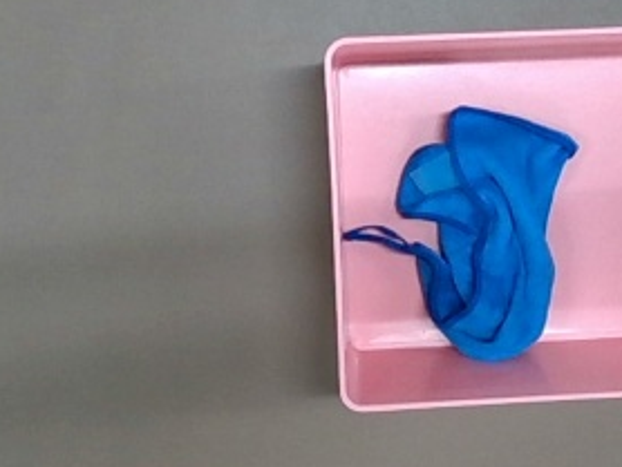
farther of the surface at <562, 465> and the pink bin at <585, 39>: surface at <562, 465>
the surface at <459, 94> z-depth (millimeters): 637
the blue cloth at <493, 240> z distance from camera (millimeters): 624
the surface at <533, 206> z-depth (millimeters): 624
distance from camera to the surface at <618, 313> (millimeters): 664
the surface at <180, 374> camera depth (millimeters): 670
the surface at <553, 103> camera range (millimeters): 638
